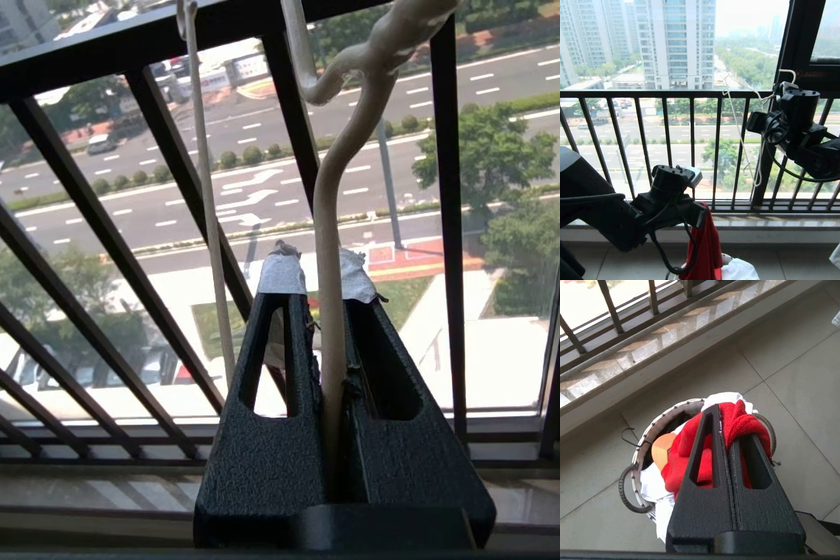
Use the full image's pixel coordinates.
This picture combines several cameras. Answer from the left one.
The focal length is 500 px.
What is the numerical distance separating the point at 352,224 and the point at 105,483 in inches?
34.50

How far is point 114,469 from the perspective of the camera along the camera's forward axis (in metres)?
1.139

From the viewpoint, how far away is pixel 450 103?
0.471 metres

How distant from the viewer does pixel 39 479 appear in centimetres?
118.7

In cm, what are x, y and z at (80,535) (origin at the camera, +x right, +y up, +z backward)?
(-53.7, -68.7, -132.7)

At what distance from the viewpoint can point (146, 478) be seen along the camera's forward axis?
1.095m

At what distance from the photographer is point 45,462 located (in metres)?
1.188

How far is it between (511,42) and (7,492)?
135.6 cm

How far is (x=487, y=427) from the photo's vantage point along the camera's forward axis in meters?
0.868

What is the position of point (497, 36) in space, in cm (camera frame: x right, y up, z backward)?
(19.2, 21.5, -44.9)

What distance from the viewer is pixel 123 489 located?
109.6cm

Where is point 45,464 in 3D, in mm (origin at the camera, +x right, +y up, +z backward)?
(-570, -447, -1199)

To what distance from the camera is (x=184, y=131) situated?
529 mm

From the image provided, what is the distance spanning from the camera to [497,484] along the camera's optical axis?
2.831 ft
